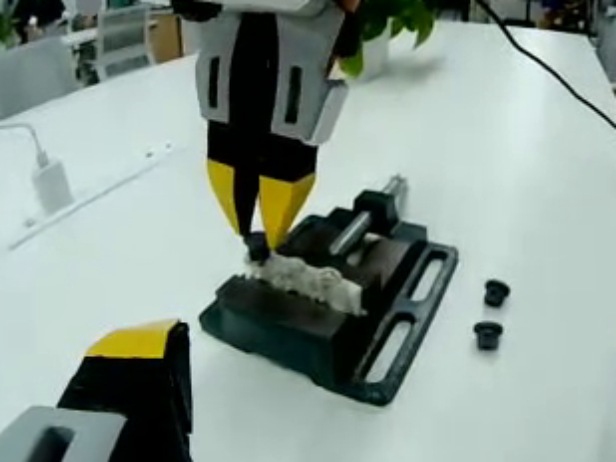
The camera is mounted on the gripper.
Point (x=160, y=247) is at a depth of 15.1in.
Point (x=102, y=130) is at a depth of 27.9in.
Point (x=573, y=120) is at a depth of 23.1in.
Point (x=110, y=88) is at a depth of 39.8in.
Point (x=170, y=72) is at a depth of 43.5in.
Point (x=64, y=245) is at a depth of 15.3in.
